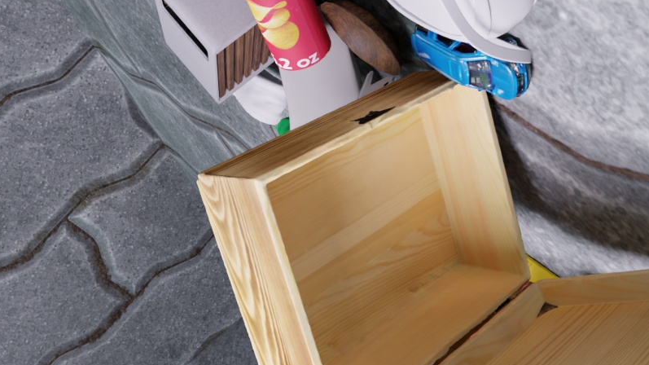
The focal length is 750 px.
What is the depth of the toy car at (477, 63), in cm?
66.1
